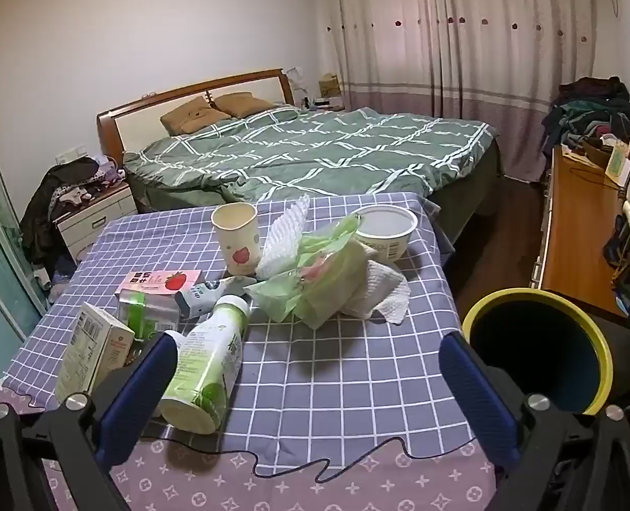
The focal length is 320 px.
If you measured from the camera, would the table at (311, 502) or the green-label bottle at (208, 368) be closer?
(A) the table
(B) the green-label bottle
A
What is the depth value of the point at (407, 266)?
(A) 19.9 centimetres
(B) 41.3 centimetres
B
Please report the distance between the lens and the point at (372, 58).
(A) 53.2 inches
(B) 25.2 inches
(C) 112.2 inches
C
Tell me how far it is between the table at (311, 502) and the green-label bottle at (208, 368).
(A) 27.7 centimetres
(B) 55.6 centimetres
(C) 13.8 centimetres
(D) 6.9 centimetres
C
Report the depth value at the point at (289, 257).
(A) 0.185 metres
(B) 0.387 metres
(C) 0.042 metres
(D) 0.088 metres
B
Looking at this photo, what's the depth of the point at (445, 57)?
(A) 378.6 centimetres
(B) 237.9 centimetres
B
